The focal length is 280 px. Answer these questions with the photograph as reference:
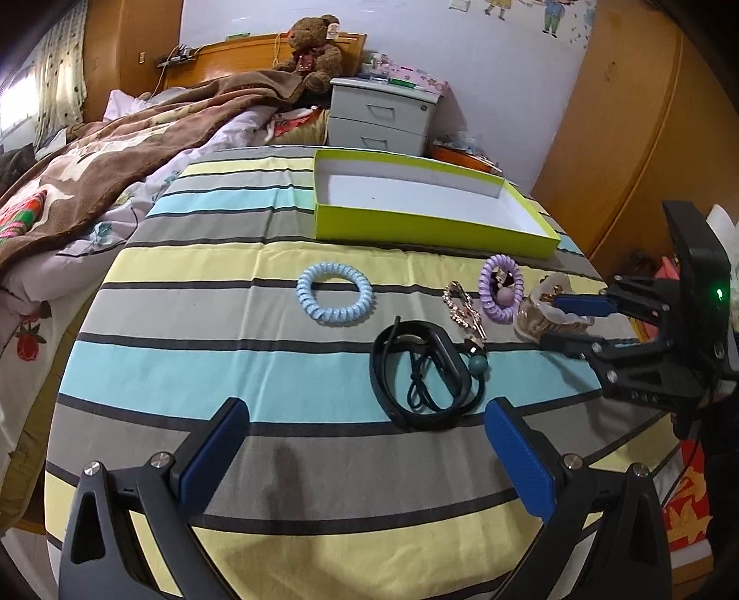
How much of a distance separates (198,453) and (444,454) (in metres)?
0.12

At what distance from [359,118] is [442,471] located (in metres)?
1.12

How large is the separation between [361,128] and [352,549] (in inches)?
45.72

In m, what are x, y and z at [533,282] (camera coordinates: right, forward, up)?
(0.172, 0.254, 0.036)

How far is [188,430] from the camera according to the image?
0.396ft

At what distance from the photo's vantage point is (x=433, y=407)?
15.3 cm

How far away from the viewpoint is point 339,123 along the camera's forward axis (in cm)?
91.1

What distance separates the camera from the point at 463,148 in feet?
3.76

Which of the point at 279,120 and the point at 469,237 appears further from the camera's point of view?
the point at 279,120

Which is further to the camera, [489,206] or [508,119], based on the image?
[508,119]

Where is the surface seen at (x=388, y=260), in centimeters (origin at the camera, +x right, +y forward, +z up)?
(1.9, 23.1, 4.7)

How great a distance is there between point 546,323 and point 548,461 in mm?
148

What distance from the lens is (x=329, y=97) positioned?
888 millimetres

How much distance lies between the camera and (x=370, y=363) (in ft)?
0.51

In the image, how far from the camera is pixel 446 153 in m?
1.10

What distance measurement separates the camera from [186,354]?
5.83 inches

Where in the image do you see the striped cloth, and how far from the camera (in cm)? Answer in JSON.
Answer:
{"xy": [276, 369], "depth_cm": 15.5}

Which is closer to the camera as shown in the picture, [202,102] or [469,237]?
[469,237]
